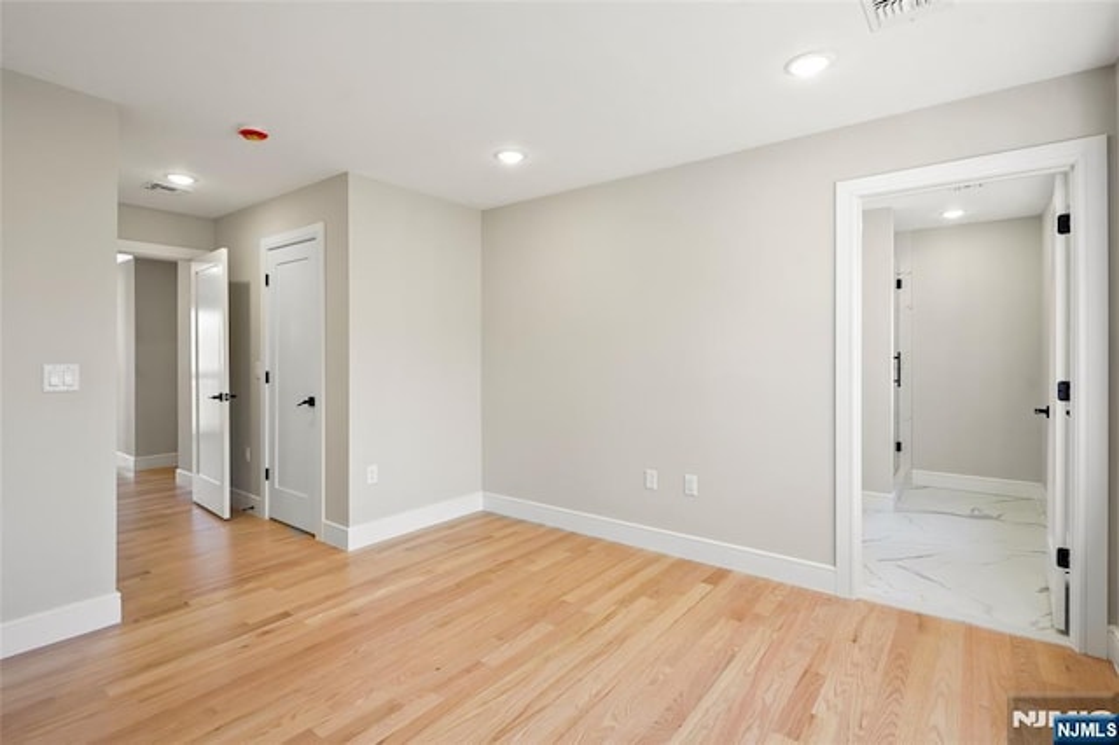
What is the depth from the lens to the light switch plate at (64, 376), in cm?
255.0
